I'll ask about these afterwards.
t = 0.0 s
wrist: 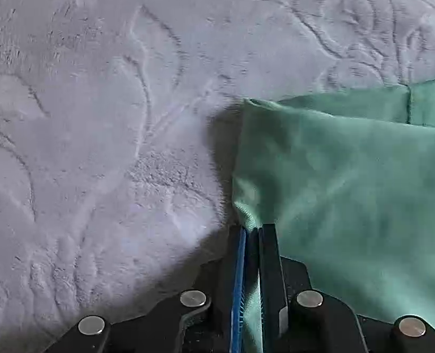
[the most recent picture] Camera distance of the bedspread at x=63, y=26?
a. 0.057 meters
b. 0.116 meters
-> b.
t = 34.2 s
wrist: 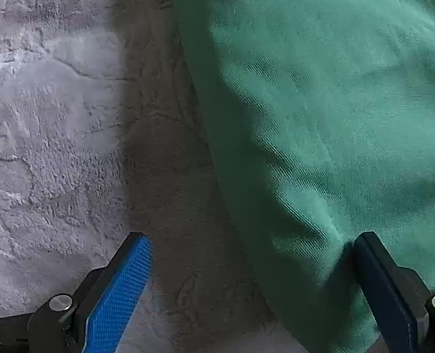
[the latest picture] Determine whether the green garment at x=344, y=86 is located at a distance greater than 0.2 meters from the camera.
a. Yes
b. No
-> b.
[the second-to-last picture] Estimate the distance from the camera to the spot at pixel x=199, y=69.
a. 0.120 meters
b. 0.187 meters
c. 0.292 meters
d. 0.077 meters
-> a.
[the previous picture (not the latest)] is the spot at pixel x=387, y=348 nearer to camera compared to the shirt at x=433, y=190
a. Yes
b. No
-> a.
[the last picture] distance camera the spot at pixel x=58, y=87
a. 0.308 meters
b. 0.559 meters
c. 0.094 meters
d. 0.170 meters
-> d.
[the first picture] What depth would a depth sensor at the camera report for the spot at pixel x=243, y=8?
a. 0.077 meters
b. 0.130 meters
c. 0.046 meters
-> b.
